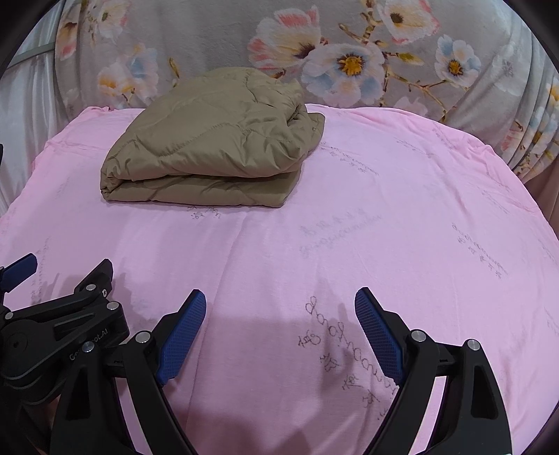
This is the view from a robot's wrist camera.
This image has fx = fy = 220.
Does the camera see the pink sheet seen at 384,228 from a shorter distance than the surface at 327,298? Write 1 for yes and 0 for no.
0

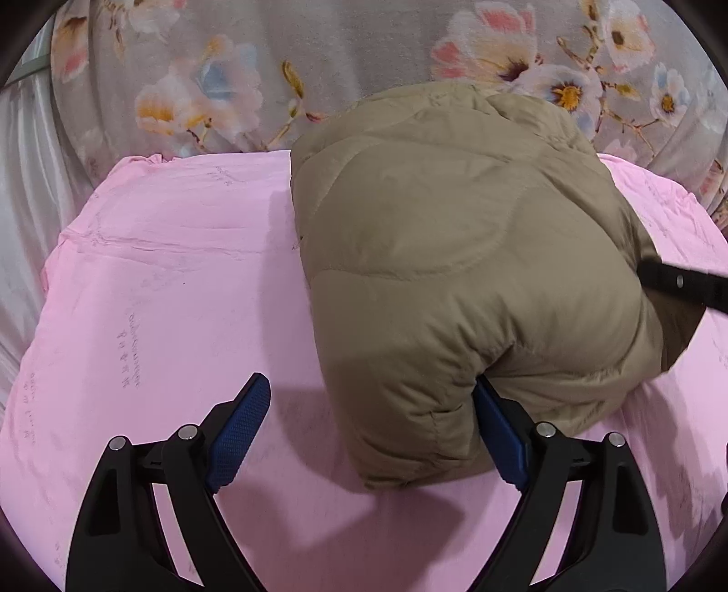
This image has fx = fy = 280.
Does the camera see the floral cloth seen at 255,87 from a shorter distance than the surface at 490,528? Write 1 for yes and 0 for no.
0

